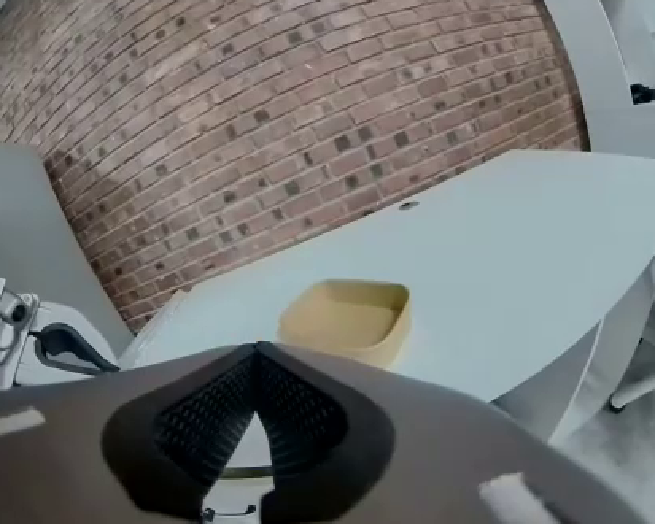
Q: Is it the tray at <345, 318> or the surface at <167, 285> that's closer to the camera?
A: Closer: the tray at <345, 318>
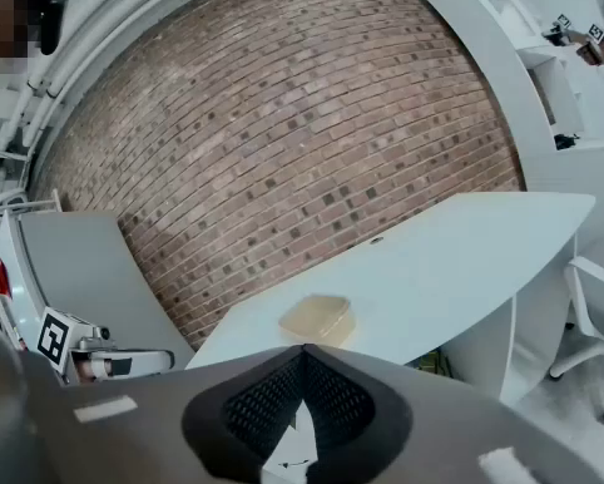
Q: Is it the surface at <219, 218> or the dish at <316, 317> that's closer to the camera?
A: Closer: the dish at <316, 317>
